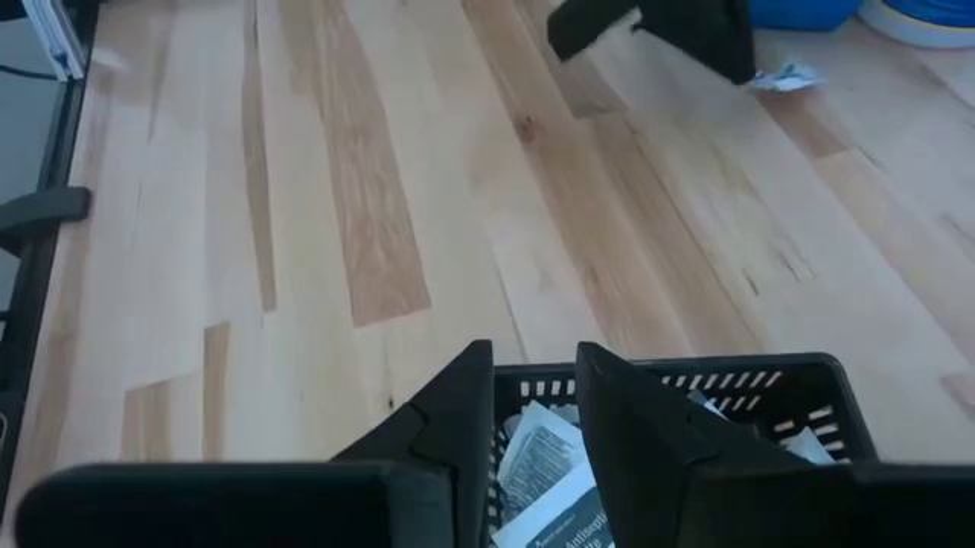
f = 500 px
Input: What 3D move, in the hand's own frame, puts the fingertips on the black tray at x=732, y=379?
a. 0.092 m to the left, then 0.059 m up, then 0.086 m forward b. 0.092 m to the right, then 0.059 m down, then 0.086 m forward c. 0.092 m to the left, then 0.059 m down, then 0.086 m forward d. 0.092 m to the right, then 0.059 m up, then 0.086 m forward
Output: b
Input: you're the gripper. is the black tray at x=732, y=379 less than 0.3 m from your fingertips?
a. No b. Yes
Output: b
